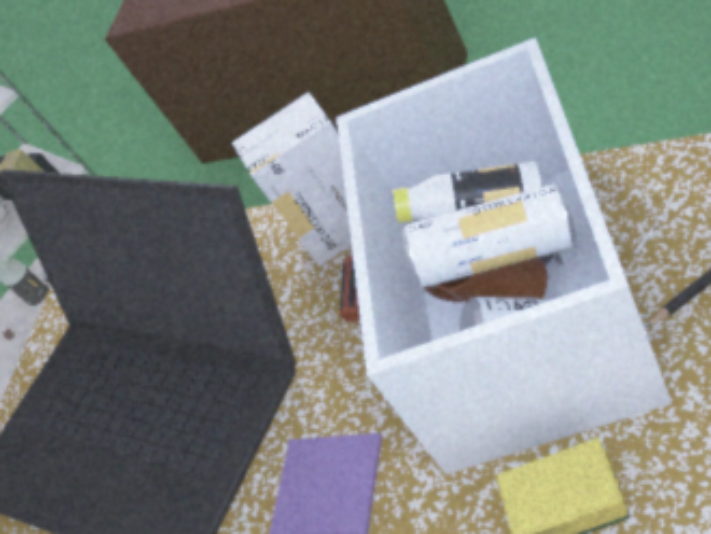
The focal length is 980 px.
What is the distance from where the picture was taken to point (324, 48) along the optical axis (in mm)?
2192

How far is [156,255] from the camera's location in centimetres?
99.3

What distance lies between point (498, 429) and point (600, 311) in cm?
15.7

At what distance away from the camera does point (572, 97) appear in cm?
218.0

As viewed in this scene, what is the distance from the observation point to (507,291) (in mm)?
837

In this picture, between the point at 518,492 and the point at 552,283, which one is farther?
the point at 552,283

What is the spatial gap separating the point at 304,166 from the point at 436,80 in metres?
0.163

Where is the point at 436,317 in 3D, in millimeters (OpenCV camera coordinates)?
(79, 49, 950)

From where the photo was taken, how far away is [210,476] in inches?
36.98

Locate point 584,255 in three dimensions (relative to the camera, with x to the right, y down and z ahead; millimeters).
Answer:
(218, -11, 920)

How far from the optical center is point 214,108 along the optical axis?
7.931 ft

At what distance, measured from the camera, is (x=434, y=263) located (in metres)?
0.775

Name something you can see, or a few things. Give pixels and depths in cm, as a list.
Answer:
- can (490, 235): 76.5 cm
- box (302, 175): 97.9 cm
- laptop (141, 369): 106.6 cm

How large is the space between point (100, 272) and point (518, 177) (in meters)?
0.483

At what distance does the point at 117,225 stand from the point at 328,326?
9.35 inches

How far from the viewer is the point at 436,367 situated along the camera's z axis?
2.390 feet
